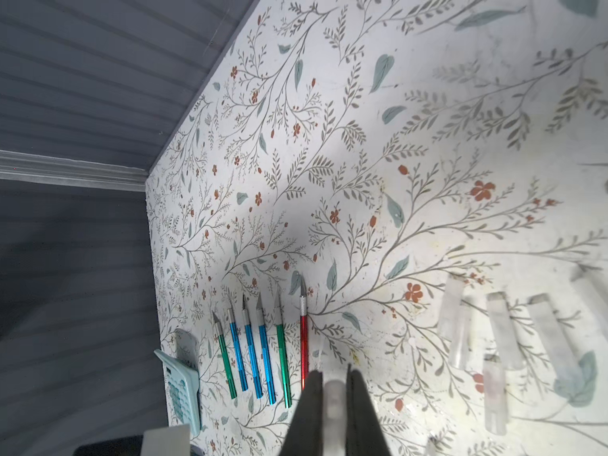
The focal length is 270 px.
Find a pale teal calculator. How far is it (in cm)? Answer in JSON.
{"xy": [181, 376], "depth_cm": 48.3}
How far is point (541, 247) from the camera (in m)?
0.165
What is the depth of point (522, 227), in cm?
17.1
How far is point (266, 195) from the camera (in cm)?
35.6
